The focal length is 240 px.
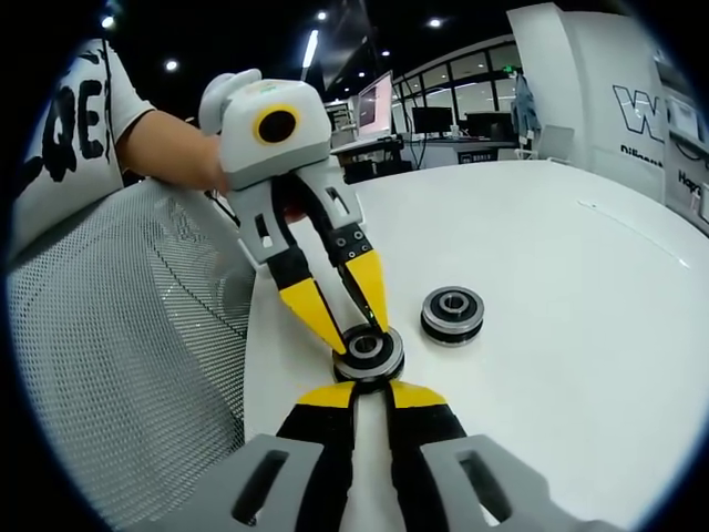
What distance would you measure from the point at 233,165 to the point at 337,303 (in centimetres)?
14.0

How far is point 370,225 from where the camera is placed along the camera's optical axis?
0.34m

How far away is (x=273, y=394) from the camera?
131 millimetres

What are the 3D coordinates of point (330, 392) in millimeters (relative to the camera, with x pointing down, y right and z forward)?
(51, -15, 89)

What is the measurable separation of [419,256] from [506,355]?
0.14m

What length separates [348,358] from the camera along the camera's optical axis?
0.13 m

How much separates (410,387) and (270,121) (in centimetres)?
13.9

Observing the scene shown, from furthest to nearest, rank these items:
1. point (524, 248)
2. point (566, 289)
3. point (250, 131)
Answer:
point (524, 248) > point (566, 289) > point (250, 131)

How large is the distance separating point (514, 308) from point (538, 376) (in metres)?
0.06

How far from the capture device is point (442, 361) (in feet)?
0.43

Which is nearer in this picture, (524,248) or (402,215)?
(524,248)

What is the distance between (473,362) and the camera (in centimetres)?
12.6

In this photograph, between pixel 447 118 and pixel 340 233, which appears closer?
pixel 340 233

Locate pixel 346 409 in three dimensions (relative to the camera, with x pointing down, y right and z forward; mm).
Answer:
(51, -7, 77)

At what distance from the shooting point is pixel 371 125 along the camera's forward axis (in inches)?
29.74

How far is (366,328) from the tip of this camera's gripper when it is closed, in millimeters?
33

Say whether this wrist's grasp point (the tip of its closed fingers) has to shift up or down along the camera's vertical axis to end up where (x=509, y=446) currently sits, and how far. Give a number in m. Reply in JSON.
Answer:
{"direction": "down", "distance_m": 0.025}

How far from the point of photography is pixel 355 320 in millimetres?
180

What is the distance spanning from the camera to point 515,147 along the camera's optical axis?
1.73 metres

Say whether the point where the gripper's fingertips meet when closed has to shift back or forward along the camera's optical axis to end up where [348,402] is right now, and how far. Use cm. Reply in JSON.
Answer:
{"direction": "back", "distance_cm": 4.3}

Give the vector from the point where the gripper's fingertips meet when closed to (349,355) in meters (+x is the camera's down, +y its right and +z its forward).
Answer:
(-0.014, -0.013, 0.004)

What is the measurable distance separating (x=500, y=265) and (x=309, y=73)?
13.923 ft

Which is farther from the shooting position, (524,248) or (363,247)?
(524,248)

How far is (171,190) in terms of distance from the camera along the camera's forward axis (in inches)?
8.19

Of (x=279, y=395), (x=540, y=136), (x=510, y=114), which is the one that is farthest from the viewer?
(x=510, y=114)

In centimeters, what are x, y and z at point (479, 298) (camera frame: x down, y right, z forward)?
(1.8, 7.9, 14.8)

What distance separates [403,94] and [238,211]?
4935mm
